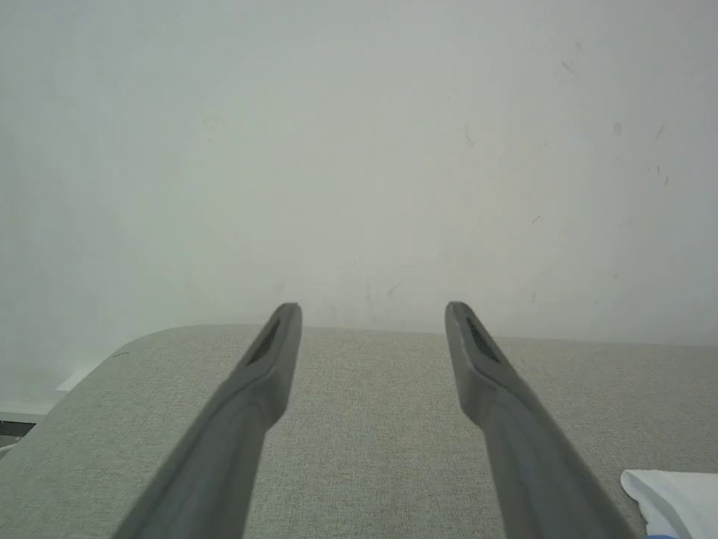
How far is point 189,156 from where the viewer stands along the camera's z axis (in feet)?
1.792

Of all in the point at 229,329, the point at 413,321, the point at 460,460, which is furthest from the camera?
the point at 413,321

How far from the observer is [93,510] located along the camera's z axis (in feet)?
0.791

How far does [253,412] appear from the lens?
79 millimetres

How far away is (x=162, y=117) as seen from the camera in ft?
1.736

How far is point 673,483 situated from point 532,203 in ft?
1.286

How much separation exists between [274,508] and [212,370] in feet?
0.626

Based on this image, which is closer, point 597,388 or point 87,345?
point 597,388

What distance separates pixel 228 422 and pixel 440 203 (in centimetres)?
50.9

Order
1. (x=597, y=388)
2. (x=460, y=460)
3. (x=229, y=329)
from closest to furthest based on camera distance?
1. (x=460, y=460)
2. (x=597, y=388)
3. (x=229, y=329)

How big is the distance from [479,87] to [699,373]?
1.424 feet

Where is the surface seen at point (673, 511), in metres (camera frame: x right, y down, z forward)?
(0.208, 0.161, 0.213)

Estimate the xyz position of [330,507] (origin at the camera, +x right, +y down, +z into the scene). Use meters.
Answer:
(-0.018, 0.154, 0.232)

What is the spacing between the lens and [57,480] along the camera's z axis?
0.267 metres

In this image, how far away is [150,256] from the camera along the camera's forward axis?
0.610m

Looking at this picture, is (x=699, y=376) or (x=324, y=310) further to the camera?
(x=324, y=310)

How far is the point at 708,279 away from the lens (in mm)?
544

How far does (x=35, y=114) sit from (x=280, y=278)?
15.99 inches

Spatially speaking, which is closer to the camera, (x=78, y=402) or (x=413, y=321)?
(x=78, y=402)

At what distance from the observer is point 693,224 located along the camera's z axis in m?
0.517

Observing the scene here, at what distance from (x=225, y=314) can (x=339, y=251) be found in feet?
0.760

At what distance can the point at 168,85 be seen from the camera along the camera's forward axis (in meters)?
0.514

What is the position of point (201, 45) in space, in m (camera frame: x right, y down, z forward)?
(-0.202, -0.288, 0.493)
